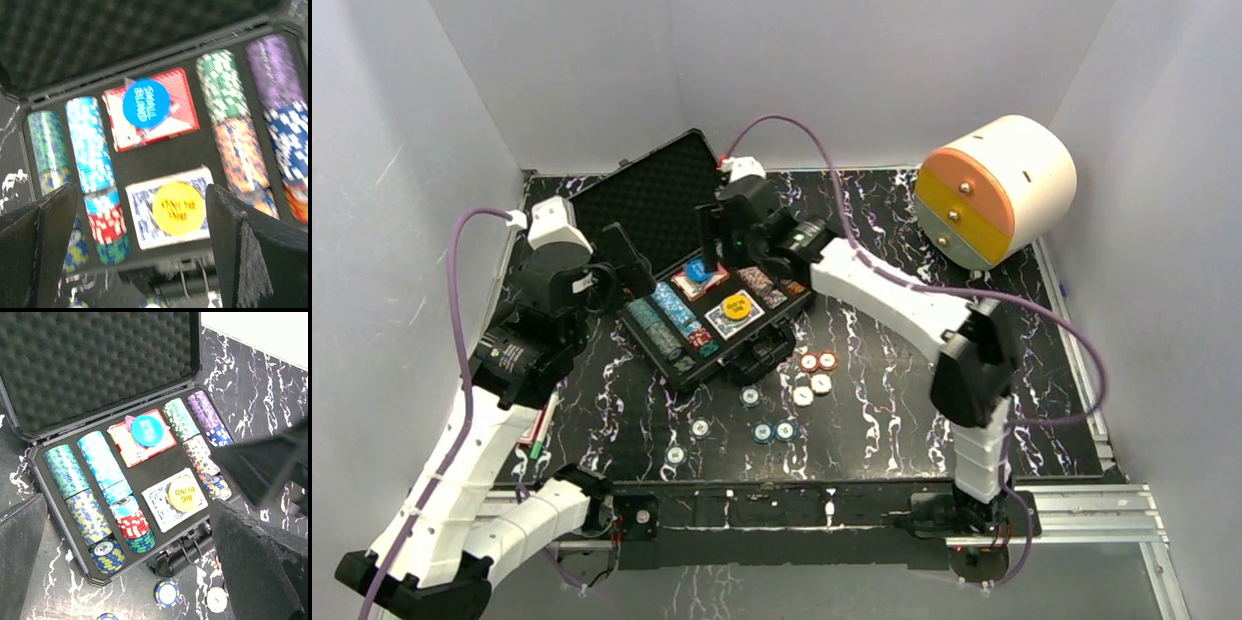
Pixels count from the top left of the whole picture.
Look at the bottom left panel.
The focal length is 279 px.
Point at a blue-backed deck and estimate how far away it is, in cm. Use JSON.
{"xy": [160, 501], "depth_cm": 40.7}
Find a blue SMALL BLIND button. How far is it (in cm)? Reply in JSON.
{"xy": [150, 429], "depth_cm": 41.1}
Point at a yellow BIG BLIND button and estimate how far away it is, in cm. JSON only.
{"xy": [184, 493], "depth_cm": 40.5}
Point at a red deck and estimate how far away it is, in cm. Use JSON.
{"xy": [123, 443], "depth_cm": 40.9}
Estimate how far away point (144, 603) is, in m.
0.42
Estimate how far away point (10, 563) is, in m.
0.11
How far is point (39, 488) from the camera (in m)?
0.41
